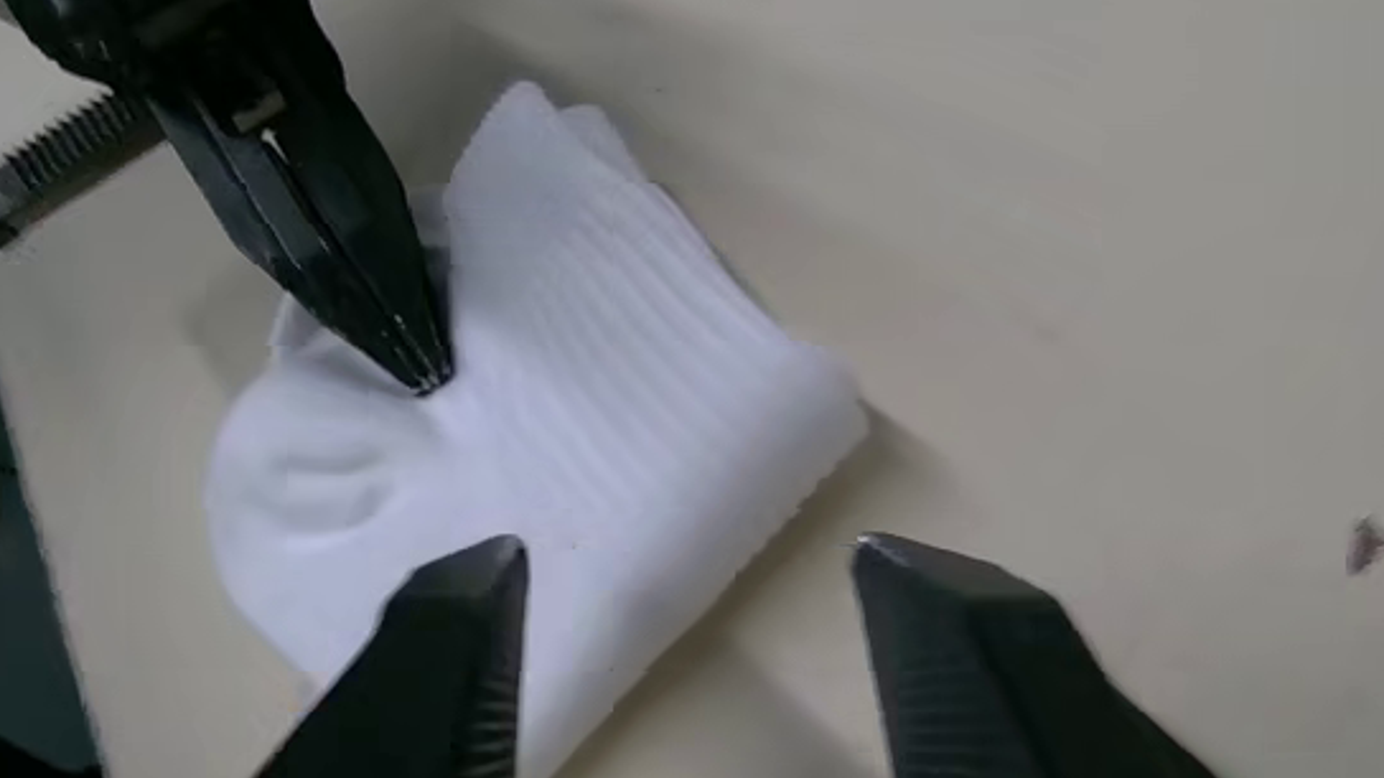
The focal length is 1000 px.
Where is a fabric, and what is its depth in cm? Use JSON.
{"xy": [632, 423], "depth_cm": 14.0}
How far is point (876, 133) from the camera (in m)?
0.174
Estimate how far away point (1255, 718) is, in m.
0.110
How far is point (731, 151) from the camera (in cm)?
18.6
